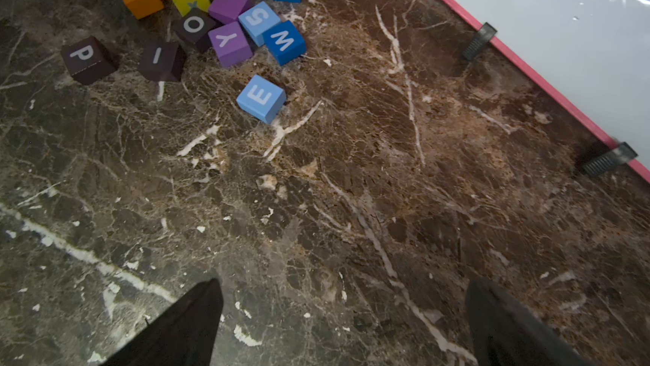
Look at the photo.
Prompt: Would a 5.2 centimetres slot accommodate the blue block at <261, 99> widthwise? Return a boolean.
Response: true

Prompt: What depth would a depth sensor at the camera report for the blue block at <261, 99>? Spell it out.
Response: twenty-two centimetres

